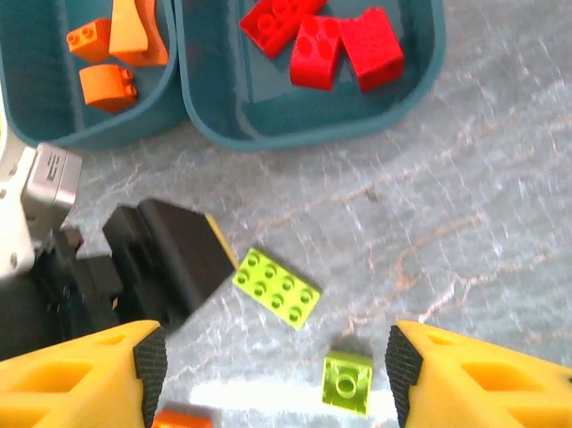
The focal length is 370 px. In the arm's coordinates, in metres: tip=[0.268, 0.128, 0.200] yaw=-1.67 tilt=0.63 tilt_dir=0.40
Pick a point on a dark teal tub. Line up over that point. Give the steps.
Dark teal tub: pixel (244, 103)
Spot straight below the gripper: (359, 268)
Offset right in the picture ≈ -0.088 m
Offset up in the picture ≈ 0.132 m
Picture right, in the arm's axes = (cos(yaw), sin(yaw)) = (cos(-1.67), sin(-1.67)) = (-0.099, -0.995)
Picture up, in the arm's axes = (-sin(yaw), cos(yaw)) = (0.995, -0.099)
Move = offset right × picture right + offset up × picture up = -0.088 × (-0.099, -0.995) + 0.132 × (0.995, -0.099) = (0.140, 0.074) m
New position = tip + move = (0.268, 0.128) + (0.140, 0.074) = (0.408, 0.202) m
Length of the move = √(0.140² + 0.074²) = 0.158 m
Already lined up (within 0.02 m)? 0.158 ≥ 0.02, so no
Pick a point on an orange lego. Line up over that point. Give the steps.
Orange lego: pixel (107, 88)
Spot straight below the gripper: (359, 268)
Offset right in the picture ≈ -0.204 m
Offset up in the picture ≈ 0.150 m
Picture right, in the arm's axes = (cos(yaw), sin(yaw)) = (cos(-1.67), sin(-1.67)) = (-0.099, -0.995)
Picture up, in the arm's axes = (-sin(yaw), cos(yaw)) = (0.995, -0.099)
Move = offset right × picture right + offset up × picture up = -0.204 × (-0.099, -0.995) + 0.150 × (0.995, -0.099) = (0.169, 0.188) m
New position = tip + move = (0.268, 0.128) + (0.169, 0.188) = (0.437, 0.316) m
Length of the move = √(0.169² + 0.188²) = 0.253 m
Already lined up (within 0.02 m)? 0.253 ≥ 0.02, so no
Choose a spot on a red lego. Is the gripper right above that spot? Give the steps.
Red lego: pixel (369, 39)
Spot straight below the gripper: (359, 268)
Offset right in the picture ≈ 0.015 m
Offset up in the picture ≈ 0.154 m
Picture right, in the arm's axes = (cos(yaw), sin(yaw)) = (cos(-1.67), sin(-1.67)) = (-0.099, -0.995)
Picture up, in the arm's axes = (-sin(yaw), cos(yaw)) = (0.995, -0.099)
Move = offset right × picture right + offset up × picture up = 0.015 × (-0.099, -0.995) + 0.154 × (0.995, -0.099) = (0.152, -0.030) m
New position = tip + move = (0.268, 0.128) + (0.152, -0.030) = (0.420, 0.098) m
Length of the move = √(0.152² + (-0.030)²) = 0.155 m
Lined up (within 0.02 m)? 0.155 ≥ 0.02, so no
